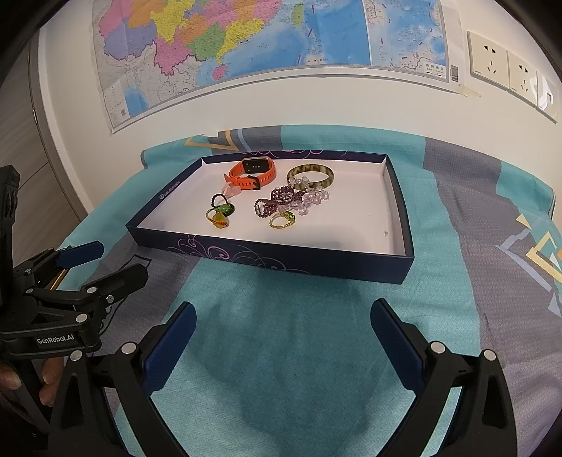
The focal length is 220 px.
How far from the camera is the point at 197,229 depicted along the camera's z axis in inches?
9.09

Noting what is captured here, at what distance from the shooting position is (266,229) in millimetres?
214

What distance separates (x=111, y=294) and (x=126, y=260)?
0.480 feet

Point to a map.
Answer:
(245,46)

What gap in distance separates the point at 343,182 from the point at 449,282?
17.4 centimetres

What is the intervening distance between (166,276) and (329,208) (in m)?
0.18

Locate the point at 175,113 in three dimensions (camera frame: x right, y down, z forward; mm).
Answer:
(-254, -309, 400)

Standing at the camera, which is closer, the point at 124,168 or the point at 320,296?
the point at 320,296

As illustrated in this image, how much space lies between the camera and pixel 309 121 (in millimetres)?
336

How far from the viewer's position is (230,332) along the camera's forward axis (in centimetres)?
14.2

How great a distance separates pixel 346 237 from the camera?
0.19 meters

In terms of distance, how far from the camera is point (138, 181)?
1.351 feet

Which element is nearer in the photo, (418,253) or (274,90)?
(418,253)

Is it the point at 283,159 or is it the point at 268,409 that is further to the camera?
the point at 283,159

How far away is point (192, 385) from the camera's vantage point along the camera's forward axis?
113 millimetres

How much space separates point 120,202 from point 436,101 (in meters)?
0.61

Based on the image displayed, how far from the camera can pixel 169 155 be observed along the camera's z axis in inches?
18.13

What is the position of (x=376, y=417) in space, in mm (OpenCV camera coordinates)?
(54, 100, 85)
